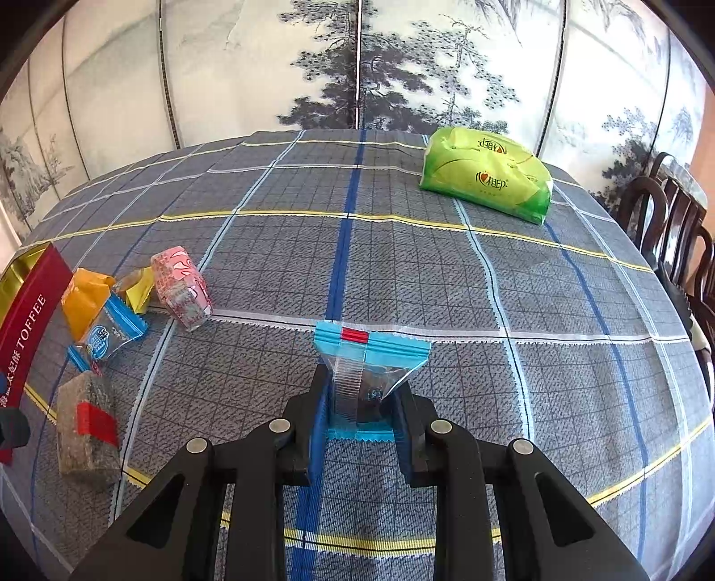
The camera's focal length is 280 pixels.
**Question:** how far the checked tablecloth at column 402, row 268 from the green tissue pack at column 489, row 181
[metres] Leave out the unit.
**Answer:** 0.135

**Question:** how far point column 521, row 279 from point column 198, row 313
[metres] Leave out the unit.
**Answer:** 0.218

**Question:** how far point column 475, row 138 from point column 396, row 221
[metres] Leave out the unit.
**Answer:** 0.135

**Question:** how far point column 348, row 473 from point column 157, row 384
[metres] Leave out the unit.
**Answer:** 0.114

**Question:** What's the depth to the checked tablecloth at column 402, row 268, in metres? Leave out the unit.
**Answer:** 0.179

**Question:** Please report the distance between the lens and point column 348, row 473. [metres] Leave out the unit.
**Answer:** 0.099

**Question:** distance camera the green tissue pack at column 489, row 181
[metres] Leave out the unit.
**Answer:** 0.217

